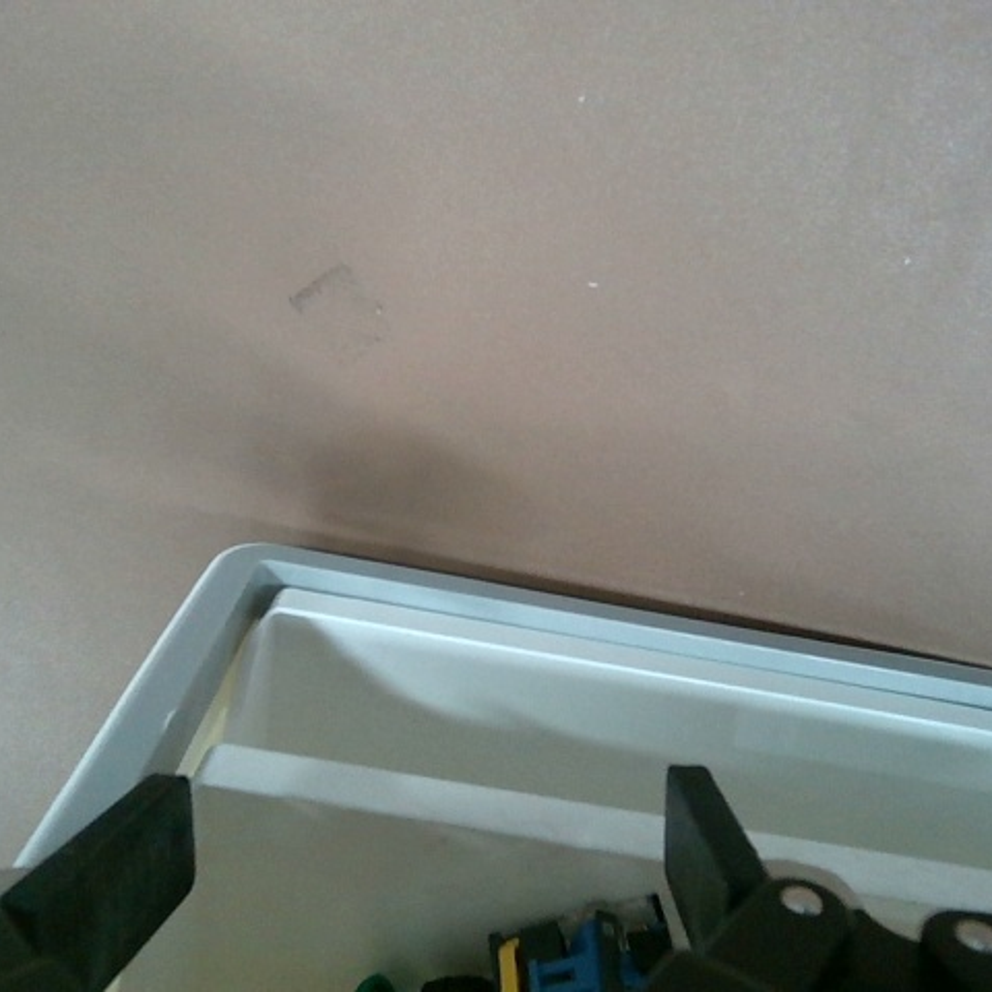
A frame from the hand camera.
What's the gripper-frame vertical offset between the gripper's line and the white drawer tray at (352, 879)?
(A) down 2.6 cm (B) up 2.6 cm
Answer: (A)
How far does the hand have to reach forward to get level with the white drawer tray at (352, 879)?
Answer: 1.8 cm
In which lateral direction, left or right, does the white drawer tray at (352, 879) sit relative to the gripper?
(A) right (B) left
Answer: (B)
